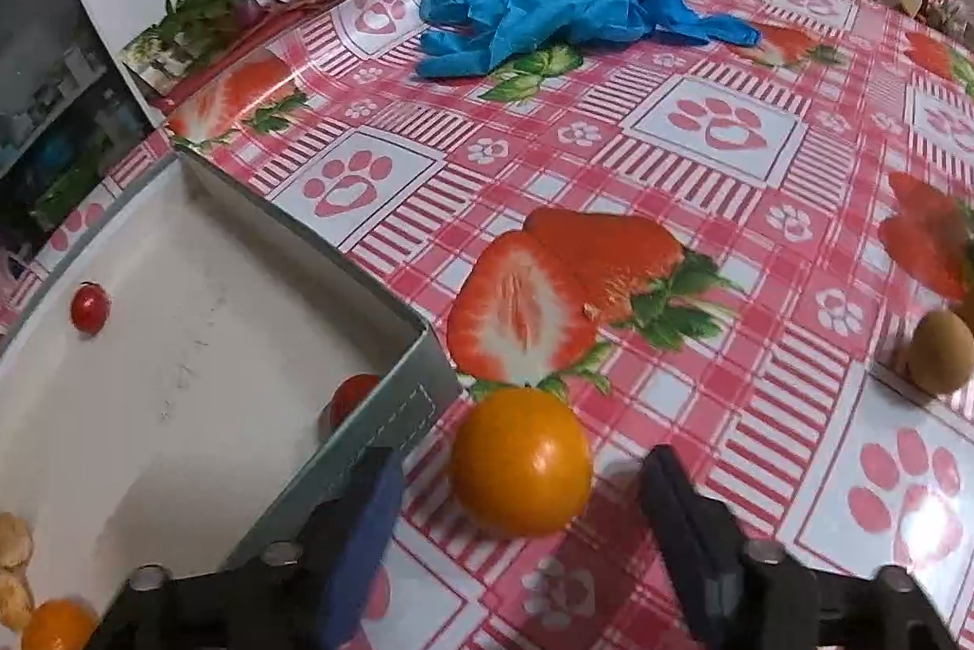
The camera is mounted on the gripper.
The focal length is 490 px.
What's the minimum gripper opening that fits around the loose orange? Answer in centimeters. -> 3.2
